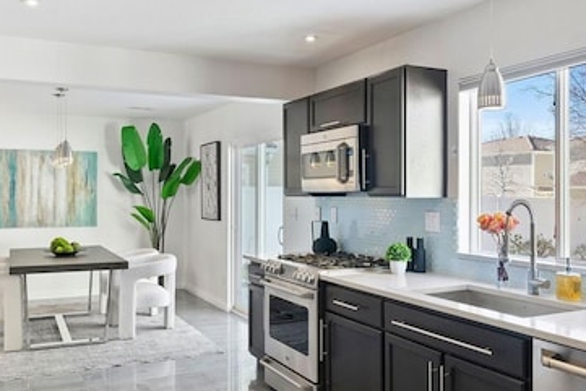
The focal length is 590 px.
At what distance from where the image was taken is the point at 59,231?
24.9ft

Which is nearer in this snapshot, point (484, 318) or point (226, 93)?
point (484, 318)

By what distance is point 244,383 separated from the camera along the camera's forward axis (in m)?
4.30

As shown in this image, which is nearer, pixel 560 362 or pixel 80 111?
pixel 560 362

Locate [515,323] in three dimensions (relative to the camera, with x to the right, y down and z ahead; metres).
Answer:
(0.85, 0.49, 2.26)

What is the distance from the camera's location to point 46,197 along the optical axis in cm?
750

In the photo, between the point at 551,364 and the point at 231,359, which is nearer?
the point at 551,364

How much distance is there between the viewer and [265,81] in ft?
16.3

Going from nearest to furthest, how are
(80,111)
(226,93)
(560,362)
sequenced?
1. (560,362)
2. (226,93)
3. (80,111)

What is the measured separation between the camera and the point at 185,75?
4.62m

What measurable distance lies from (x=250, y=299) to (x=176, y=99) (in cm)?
273

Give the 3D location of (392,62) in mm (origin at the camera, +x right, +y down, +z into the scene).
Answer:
(692, -929, 4147)

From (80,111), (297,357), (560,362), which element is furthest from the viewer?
(80,111)

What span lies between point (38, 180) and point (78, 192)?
509 millimetres

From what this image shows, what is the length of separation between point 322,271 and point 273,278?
0.62 meters

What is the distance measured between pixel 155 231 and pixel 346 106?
4.61 meters

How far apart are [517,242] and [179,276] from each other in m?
6.09

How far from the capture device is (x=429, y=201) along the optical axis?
3.78m

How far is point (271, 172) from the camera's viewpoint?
6289mm

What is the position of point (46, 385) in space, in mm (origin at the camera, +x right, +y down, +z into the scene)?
(-1795, 1383, 4279)

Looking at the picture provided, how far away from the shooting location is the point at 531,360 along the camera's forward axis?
7.22ft

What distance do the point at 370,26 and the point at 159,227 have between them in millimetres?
5094

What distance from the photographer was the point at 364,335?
10.5 feet
